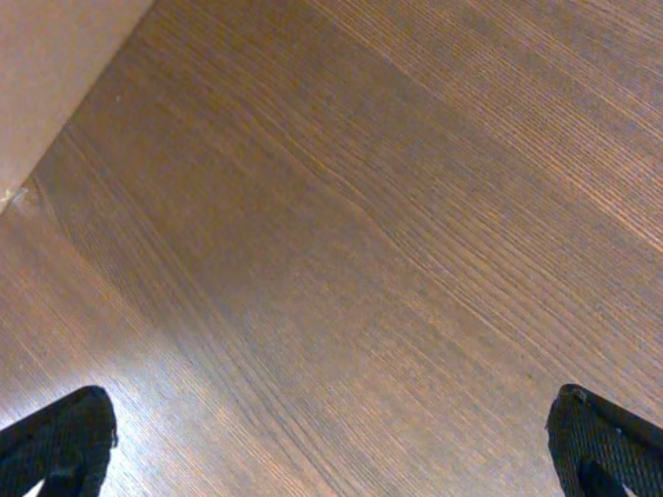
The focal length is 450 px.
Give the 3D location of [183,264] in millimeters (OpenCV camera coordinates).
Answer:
(-122, 13, 369)

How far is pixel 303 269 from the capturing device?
34.4 centimetres

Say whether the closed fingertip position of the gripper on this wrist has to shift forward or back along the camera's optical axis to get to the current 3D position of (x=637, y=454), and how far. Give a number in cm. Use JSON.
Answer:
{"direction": "back", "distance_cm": 2.7}

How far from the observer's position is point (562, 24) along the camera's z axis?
314mm

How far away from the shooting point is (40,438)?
7.3cm

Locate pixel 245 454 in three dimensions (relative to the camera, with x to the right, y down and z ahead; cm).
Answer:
(-6.6, 15.8, 34.3)

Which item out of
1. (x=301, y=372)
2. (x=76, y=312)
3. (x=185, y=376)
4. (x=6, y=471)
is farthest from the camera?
(x=76, y=312)

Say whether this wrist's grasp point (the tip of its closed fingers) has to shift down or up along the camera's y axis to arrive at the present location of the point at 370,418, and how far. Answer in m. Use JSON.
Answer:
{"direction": "down", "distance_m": 0.089}

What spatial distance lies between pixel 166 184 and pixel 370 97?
184 millimetres

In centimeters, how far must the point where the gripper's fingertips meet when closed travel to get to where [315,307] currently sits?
24.5

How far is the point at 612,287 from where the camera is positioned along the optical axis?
0.292 metres

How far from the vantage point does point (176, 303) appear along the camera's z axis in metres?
0.368

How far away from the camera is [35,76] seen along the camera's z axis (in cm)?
36.3

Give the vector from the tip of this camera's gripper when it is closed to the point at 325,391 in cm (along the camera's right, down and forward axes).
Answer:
(-0.5, 7.2, 23.7)

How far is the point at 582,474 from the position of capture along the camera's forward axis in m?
0.083

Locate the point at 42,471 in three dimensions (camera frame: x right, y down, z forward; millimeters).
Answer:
(-47, 37, 73)

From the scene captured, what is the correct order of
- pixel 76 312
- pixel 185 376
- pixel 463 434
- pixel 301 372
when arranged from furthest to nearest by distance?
pixel 76 312, pixel 185 376, pixel 301 372, pixel 463 434

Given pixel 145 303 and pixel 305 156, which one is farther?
pixel 145 303

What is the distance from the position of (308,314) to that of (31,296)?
261 mm

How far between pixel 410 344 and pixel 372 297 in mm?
43

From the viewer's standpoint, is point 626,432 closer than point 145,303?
Yes

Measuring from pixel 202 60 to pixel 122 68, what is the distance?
79mm

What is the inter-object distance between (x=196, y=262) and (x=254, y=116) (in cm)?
12.8

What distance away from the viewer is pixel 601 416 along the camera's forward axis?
0.077m

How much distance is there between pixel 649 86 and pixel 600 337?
0.173m

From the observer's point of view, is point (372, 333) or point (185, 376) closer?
point (372, 333)

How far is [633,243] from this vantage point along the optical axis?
0.292m
